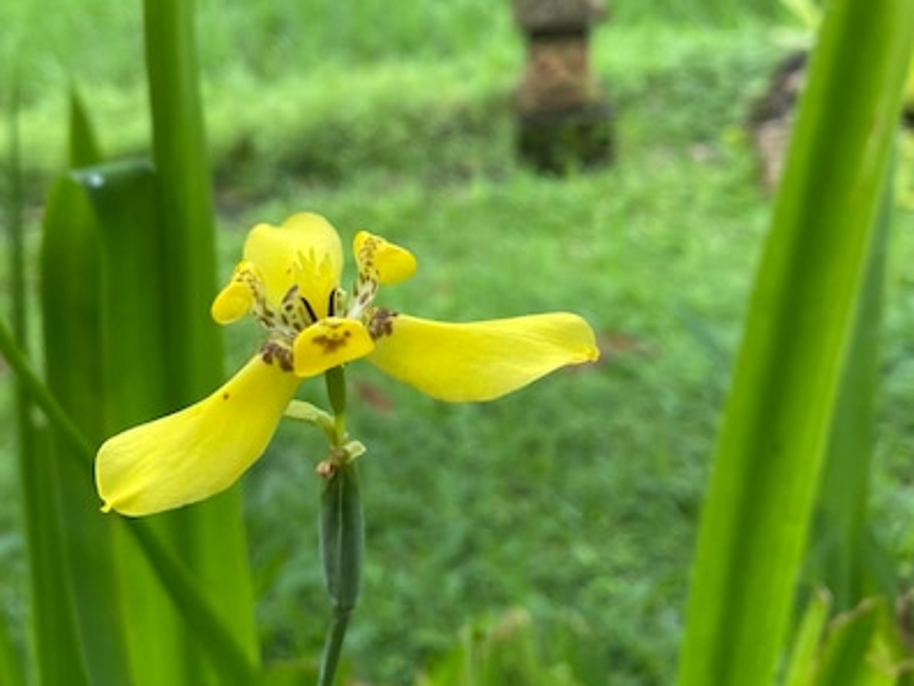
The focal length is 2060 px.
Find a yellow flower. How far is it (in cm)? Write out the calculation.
Position in the image: (312, 349)
Opposite edges: (100, 451), (575, 317)
Size in the image = sqrt((575 - 100)^2 + (451 - 317)^2) = 494 px
Real size ≈ 7.5 cm
Depth = focal length * real size / size in the image = 2060 * 7.5 / 494 = 31.3 cm
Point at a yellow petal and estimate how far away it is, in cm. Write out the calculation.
Position in the image: (481, 352)
Opposite edges: (372, 361), (594, 345)
Size in the image = sqrt((594 - 372)^2 + (361 - 345)^2) = 223 px
Real size ≈ 3.4 cm
Depth = focal length * real size / size in the image = 2060 * 3.4 / 223 = 31.4 cm
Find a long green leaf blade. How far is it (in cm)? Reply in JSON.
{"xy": [795, 370], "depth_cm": 42.2}
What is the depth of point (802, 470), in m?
0.420
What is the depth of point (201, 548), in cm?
42.5
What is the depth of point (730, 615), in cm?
42.1
